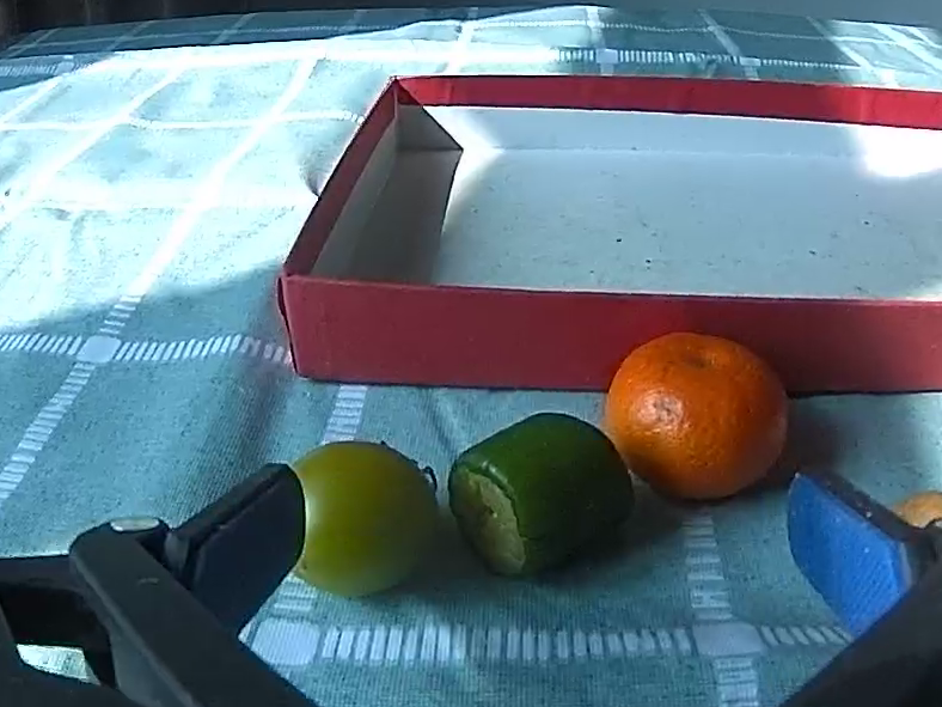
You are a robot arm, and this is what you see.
how far away is the red tray at <693, 220> from the orange at <697, 397>
Tell me briefly. -> Close to 14.9 centimetres.
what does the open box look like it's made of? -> cardboard
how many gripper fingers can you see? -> two
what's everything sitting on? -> a teal tablecloth with white checked lines
